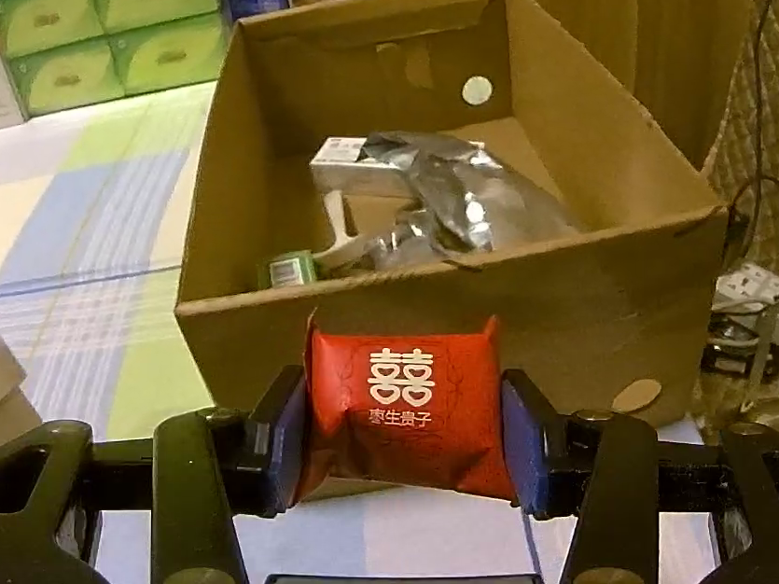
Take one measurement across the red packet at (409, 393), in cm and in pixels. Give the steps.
Real span ≈ 3.0 cm
Endpoints: (408, 484), (411, 336)
Span in pixels = sqrt((411 - 408)^2 + (484 - 336)^2) = 148 px
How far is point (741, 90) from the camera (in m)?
0.871
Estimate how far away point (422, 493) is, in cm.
31.8
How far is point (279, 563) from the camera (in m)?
0.293
